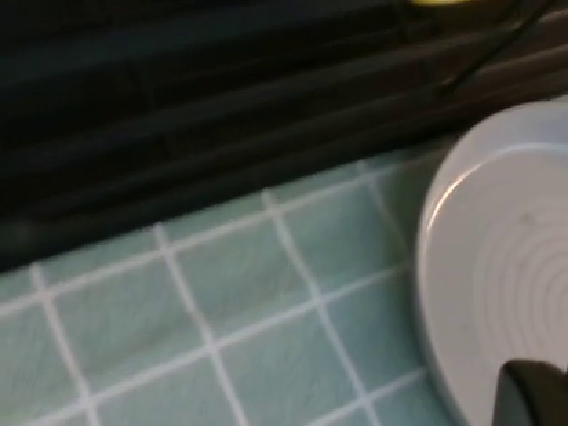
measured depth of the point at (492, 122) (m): 0.415
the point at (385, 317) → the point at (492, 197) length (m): 0.092
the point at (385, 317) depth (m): 0.370
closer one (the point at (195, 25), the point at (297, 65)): point at (195, 25)
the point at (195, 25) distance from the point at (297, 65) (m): 0.173
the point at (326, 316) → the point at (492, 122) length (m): 0.134
